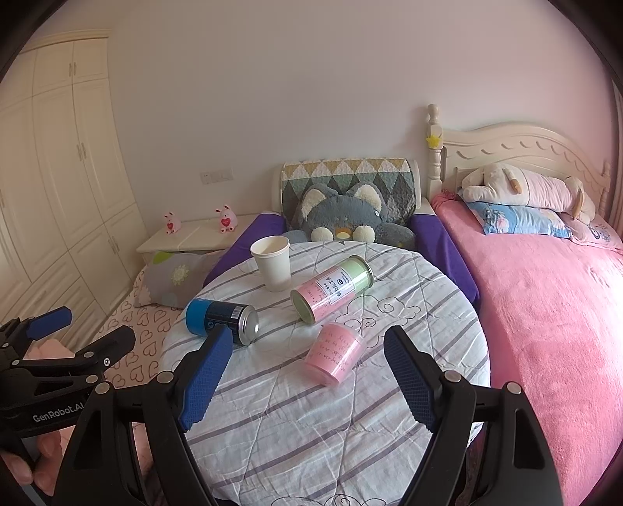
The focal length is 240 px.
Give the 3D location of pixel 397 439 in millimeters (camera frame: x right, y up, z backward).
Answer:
(101, -193, -204)

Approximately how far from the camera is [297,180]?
3.726 feet

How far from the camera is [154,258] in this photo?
125.4cm

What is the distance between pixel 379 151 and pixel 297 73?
61.6cm

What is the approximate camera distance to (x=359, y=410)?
0.247 m

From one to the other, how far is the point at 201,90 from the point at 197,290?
3.929 ft

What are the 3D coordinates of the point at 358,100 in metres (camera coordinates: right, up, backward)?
(0.260, 0.844, -0.987)

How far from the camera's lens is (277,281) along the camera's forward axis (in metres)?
0.448

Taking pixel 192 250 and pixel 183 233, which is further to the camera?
pixel 183 233

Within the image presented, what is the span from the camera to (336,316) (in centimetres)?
38.8

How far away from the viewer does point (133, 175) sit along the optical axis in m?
1.511

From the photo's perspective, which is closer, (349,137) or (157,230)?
(349,137)

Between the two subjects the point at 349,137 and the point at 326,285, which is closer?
the point at 326,285

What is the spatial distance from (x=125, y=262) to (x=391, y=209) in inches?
78.55

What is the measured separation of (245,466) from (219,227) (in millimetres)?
1416

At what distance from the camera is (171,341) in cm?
37.4

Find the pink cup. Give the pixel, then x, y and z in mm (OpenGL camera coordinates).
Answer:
(335, 352), at (34, -102, -272)

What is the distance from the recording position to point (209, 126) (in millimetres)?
1214
